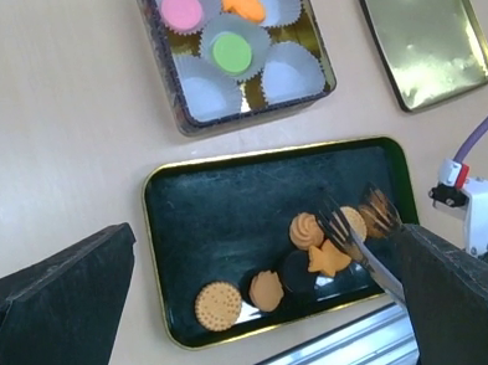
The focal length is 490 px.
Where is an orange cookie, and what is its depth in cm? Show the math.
Position in the image: (325, 260)
Edges: (310, 248), (339, 271)
Size in pixels = sqrt((339 - 310)**2 + (271 - 248)**2) = 37 px
Actual size ~ 4.2 cm
Depth = focal length * actual size / size in pixels = 490 * 4.2 / 37 = 55.6 cm
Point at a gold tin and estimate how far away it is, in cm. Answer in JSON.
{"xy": [431, 42], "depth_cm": 65.6}
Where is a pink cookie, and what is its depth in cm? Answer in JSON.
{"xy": [179, 6], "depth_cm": 50.7}
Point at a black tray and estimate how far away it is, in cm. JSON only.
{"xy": [219, 214], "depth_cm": 51.0}
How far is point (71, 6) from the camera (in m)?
0.481
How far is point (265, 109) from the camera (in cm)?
49.6
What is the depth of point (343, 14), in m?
0.607
